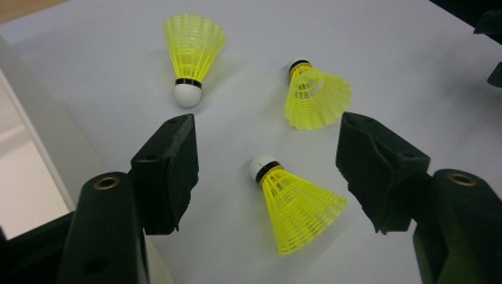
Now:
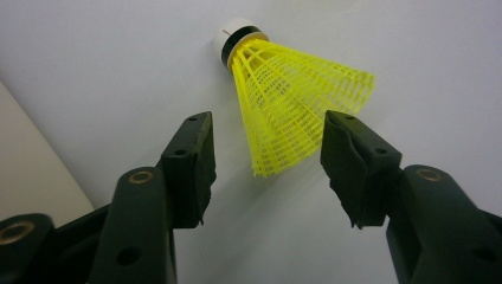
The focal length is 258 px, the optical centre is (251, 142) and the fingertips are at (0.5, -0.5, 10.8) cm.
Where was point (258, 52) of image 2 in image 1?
[280, 179]
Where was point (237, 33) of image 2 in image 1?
[267, 165]
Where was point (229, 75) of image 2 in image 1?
[256, 186]
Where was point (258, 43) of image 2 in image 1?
[279, 172]
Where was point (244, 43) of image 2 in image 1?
[271, 171]
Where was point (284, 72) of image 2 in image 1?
[299, 196]
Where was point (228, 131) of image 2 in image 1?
[256, 224]
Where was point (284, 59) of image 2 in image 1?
[297, 186]
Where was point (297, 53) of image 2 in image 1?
[306, 183]
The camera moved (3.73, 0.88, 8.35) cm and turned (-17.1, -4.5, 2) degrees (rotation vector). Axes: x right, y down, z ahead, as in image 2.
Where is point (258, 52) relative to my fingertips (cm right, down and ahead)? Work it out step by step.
Match in image 1: (280, 179)
Lens distortion: small
With the camera's turn undone = (280, 179) rotated by (17.1, 4.5, -2) degrees = (301, 100)
Parallax in y = 100 − 52 = 48 px
Pixels from centre = 100 − 142 = -42 px
Depth = (focal length × move down − pixels from centre × move ahead) ÷ parallax = (258 × 0.88 − (-42) × 8.35) ÷ 48 = (227.04 − (-350.7)) ÷ 48 = 577.74 ÷ 48 = 12.0 cm
Right of the camera = (x − centre x) × depth ÷ focal length = (258 − 251) × 12.0 ÷ 258 = 0.3 cm
Down from the camera = (y − centre y) × depth ÷ focal length = (52 − 142) × 12.0 ÷ 258 = -4.2 cm
From the fingertips = (right, down, depth) − fingertips = (0.3, -4.2, 12.0) − (0.5, -0.5, 10.8) = (-0.2, -3.7, 1.2) cm
Between the fingers? no
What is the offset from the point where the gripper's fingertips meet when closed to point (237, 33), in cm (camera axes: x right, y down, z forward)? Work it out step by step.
Match in image 1: (267, 165)
Lens distortion: small
With the camera's turn undone = (267, 165) rotated by (17.1, 4.5, -2) degrees = (288, 86)
Parallax in y = 86 − 33 = 53 px
Pixels from centre = 86 − 142 = -56 px
Depth = (focal length × move down − pixels from centre × move ahead) ÷ parallax = (258 × 0.88 − (-56) × 8.35) ÷ 53 = (227.04 − (-467.6)) ÷ 53 = 694.64 ÷ 53 = 13.1 cm
Right of the camera = (x − centre x) × depth ÷ focal length = (237 − 251) × 13.1 ÷ 258 = -0.7 cm
Down from the camera = (y − centre y) × depth ÷ focal length = (33 − 142) × 13.1 ÷ 258 = -5.5 cm
From the fingertips = (right, down, depth) − fingertips = (-0.7, -5.5, 13.1) − (0.5, -0.5, 10.8) = (-1.2, -5.0, 2.3) cm
Between the fingers? no
